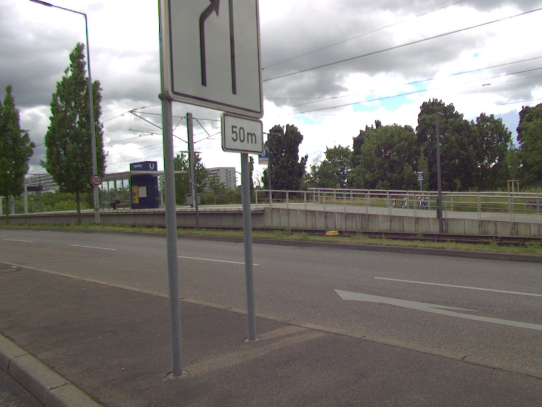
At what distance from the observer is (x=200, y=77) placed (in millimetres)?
3725

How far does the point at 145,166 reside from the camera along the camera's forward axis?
35.6 meters

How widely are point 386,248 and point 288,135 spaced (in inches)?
1849

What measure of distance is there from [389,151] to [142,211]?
25440 mm

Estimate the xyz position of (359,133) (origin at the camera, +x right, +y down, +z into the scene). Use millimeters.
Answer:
(10170, -7763, 50317)

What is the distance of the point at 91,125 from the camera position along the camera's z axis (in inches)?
1090

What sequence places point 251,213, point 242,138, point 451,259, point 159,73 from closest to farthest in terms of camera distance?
point 159,73
point 242,138
point 451,259
point 251,213

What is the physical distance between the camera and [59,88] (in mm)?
27737

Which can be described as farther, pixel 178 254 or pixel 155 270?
pixel 178 254

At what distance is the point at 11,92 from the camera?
1401 inches

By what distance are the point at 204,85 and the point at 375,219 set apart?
1667 centimetres

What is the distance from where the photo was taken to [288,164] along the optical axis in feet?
189

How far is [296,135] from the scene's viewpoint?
2262 inches

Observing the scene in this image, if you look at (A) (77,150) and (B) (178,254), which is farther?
(A) (77,150)

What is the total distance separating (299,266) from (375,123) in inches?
1692

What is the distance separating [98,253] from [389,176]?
106 feet

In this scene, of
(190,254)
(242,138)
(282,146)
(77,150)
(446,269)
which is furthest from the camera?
(282,146)

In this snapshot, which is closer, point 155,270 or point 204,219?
point 155,270

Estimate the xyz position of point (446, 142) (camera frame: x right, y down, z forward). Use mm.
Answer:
(16610, -5620, 40732)

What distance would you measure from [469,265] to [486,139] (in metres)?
39.5

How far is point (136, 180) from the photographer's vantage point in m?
36.7

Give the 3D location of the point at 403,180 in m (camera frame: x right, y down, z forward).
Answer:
(13.34, -2.22, 43.89)

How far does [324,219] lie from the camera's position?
70.7ft
